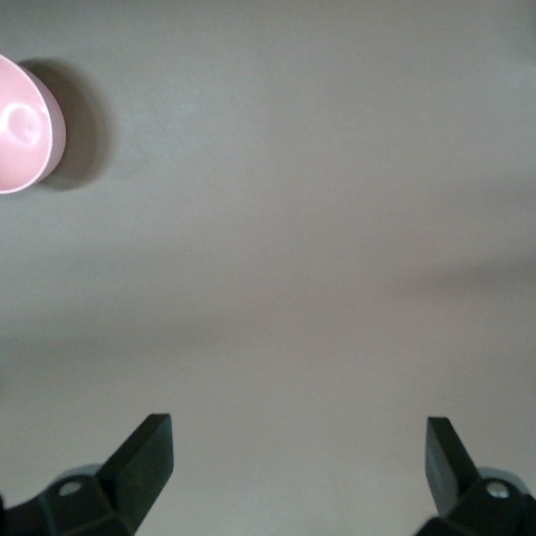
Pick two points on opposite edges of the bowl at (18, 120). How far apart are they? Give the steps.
Real span ~ 12.3 cm
Edge pixels: (18, 66), (18, 190)
Span in the image = 190 - 66 = 124 px
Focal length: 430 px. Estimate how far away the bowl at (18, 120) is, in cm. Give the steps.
Depth = focal length * real span / span in the image = 430 * 12.3 / 124 = 42.7 cm
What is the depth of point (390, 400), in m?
0.54
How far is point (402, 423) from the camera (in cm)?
54.4
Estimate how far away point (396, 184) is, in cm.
46.0
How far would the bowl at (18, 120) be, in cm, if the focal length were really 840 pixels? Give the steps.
Depth = focal length * real span / span in the image = 840 * 12.3 / 124 = 83.3 cm
